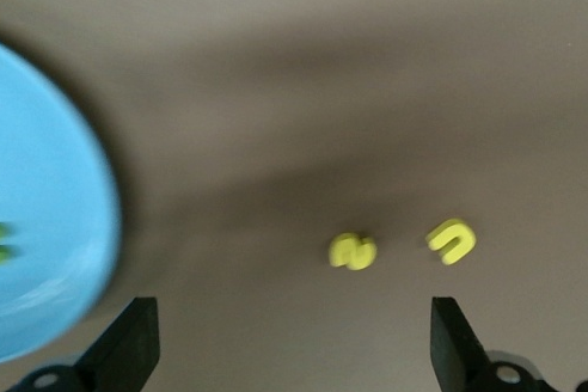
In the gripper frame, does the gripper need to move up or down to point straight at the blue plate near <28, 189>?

up

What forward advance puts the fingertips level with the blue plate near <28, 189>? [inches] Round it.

3 in

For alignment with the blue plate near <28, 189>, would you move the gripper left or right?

left

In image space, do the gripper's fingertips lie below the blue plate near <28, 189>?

yes

